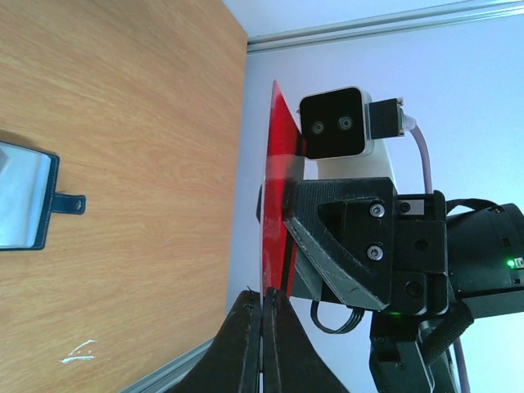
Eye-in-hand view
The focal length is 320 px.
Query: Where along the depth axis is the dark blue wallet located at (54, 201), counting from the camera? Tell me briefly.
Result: It's about 0.347 m away.
